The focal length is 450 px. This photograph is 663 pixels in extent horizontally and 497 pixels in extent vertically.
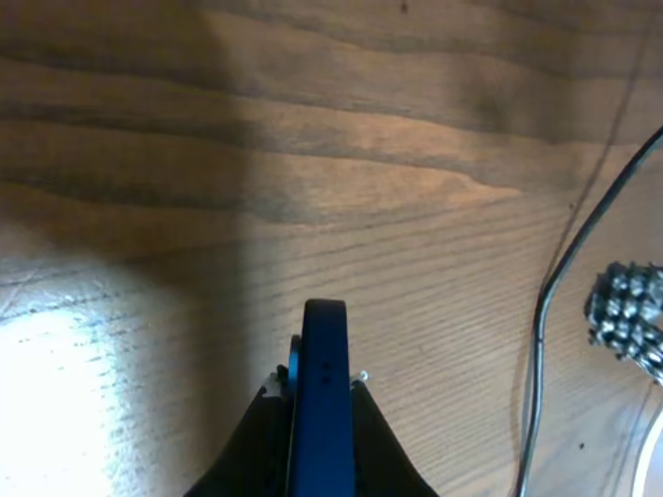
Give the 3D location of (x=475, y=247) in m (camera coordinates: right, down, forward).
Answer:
(0.059, 0.000, 0.185)

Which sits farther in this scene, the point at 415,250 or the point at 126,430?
the point at 415,250

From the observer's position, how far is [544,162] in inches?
7.55

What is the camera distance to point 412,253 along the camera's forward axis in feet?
0.54

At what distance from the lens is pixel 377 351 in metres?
0.17

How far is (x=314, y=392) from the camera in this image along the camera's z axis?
6.6 cm

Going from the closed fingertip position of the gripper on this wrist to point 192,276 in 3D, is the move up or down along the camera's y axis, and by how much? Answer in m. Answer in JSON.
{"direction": "up", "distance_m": 0.026}

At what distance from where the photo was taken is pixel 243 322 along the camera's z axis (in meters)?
0.13

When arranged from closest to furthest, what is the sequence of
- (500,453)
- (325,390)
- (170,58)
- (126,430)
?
1. (325,390)
2. (170,58)
3. (126,430)
4. (500,453)

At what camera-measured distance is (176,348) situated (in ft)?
0.41

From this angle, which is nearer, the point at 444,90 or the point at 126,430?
the point at 126,430

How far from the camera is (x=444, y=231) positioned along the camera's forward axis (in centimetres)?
17.1

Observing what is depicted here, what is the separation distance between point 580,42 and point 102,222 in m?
0.19

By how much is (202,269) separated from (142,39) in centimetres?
5.8

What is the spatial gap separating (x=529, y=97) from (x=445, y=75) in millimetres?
47

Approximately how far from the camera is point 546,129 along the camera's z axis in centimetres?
18.5

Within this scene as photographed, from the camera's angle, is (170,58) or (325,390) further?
(170,58)

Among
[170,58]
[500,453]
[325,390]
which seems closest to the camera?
[325,390]

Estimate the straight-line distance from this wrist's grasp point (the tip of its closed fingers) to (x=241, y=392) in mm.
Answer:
54

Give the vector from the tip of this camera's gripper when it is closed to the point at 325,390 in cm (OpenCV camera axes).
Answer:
(0.3, -1.3, -2.8)

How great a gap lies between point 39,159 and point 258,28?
0.194ft

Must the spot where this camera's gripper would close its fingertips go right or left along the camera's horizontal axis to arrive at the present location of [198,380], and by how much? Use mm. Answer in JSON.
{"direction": "left", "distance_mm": 36}

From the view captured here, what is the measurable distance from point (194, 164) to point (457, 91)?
3.66 inches

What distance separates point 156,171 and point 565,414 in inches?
11.49

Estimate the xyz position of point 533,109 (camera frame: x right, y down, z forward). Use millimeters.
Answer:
(79, -54, 177)

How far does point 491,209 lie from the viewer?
0.597ft

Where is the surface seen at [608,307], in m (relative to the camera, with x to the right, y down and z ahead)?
(0.071, 0.015, 0.116)
